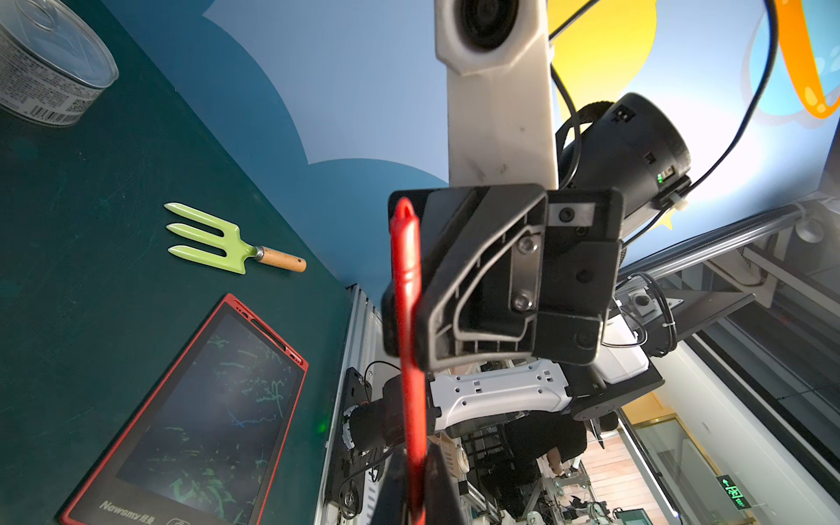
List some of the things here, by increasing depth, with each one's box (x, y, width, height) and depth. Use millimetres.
red LCD writing tablet: [61, 295, 247, 230]; 267 mm
green garden fork: [164, 203, 143, 71]; 381 mm

